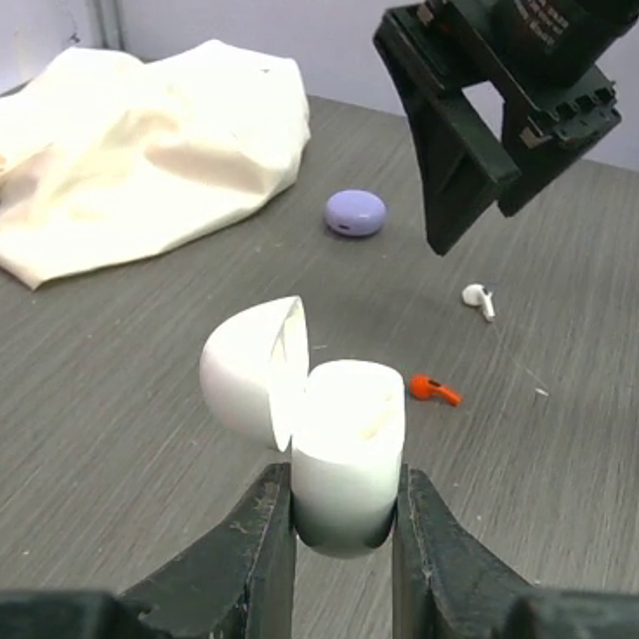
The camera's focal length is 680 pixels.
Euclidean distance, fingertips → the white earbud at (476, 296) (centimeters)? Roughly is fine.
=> 36 cm
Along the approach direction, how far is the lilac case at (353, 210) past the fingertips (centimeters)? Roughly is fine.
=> 37 cm
